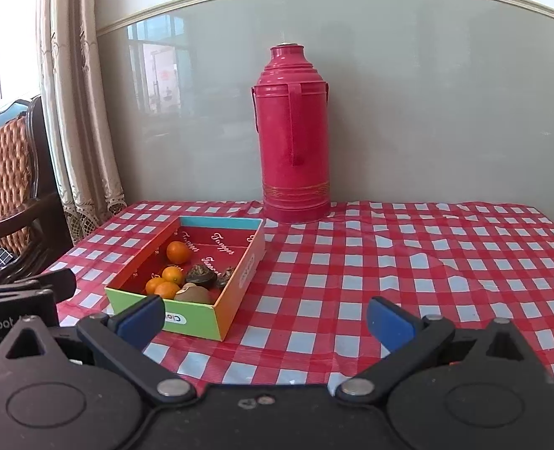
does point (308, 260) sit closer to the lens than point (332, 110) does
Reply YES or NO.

YES.

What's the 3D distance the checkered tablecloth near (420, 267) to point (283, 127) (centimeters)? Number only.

34.8

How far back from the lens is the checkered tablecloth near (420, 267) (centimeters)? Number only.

45.8

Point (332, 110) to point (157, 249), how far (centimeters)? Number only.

48.2

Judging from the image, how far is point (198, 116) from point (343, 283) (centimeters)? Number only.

55.8

